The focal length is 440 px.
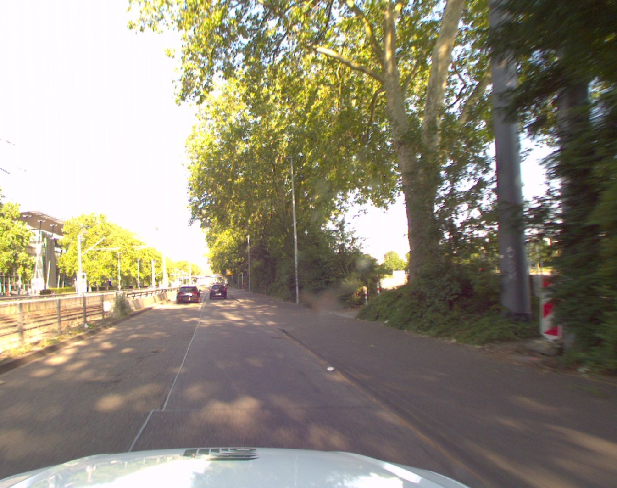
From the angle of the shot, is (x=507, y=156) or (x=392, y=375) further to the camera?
(x=507, y=156)

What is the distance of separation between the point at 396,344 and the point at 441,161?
180 inches

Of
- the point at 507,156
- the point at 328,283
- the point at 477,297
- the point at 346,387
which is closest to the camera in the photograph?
the point at 346,387

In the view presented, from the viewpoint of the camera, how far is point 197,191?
32.6 m

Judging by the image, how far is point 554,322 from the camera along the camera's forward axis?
782 cm

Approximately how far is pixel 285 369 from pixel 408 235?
220 inches

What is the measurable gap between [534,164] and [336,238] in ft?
45.9

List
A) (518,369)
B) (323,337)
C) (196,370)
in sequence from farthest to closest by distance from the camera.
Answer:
(323,337), (196,370), (518,369)

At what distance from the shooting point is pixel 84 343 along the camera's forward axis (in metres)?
10.8

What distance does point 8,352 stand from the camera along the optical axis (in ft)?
26.4

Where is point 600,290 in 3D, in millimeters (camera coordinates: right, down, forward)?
(3102, 544, 5688)

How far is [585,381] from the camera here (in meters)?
6.24

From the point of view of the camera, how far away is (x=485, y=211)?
34.6 feet

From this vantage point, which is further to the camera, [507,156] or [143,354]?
[507,156]

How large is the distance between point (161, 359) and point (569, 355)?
22.2 feet

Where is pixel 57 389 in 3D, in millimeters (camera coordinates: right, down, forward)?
(-3698, 2109, 5810)

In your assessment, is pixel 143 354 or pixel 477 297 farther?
pixel 477 297

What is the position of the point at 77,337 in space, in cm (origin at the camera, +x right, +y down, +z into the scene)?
(-647, 256, 1127)

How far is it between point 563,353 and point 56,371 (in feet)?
26.4

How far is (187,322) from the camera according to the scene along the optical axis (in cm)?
1739

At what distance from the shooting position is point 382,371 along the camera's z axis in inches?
286

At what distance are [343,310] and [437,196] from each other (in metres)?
9.25

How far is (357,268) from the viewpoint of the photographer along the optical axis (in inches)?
835
